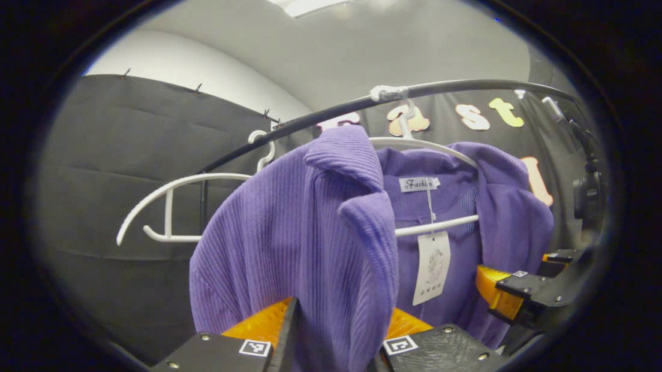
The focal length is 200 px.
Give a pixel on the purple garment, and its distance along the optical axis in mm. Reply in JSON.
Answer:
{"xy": [305, 232], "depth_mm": 117}

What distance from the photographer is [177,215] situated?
66.5 centimetres

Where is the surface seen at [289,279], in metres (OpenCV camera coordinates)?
(-0.028, 0.074, 0.117)

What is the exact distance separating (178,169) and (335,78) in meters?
2.429

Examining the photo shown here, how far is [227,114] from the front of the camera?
1.105 m

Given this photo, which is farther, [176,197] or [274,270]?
[176,197]

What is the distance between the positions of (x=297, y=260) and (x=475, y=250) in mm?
215

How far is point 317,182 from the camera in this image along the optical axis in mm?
122

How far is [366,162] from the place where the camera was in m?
0.112

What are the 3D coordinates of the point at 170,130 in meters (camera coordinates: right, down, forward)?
(-0.844, -0.362, 0.719)

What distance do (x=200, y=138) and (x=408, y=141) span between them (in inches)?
43.49

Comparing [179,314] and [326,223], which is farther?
[179,314]

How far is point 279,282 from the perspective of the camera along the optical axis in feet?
0.379

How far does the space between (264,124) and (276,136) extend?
124.6 cm

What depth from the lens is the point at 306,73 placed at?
2.200 meters

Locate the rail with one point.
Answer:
(474, 87)

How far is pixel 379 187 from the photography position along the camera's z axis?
0.338 ft

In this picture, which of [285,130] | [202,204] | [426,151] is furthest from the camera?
[202,204]

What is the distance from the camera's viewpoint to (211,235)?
0.120m
